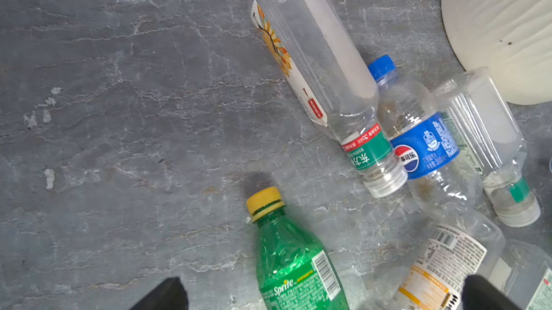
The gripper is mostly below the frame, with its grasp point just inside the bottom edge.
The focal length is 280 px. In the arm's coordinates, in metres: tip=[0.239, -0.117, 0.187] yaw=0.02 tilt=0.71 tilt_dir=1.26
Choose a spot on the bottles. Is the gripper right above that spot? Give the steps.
Bottles: at (315, 54)
Spot straight below the gripper: (268, 238)
Offset right in the image ~ 0.032 m
Offset up in the image ~ 0.140 m
Image right, in the arm's axes = (cos(yaw), sin(yaw)) = (cos(0.02), sin(0.02)) = (1.000, 0.020)
Image up, in the arm's axes = (-sin(yaw), cos(yaw)) = (-0.020, 1.000)
Move = offset right * image right + offset up * image up = 0.032 * (1.000, 0.020) + 0.140 * (-0.020, 1.000) = (0.029, 0.141) m
New position = tip + move = (0.239, -0.117) + (0.029, 0.141) = (0.268, 0.024) m
Length of the move = sqrt(0.029**2 + 0.141**2) = 0.144 m
Lined up (within 0.02 m)? 0.144 >= 0.02, so no
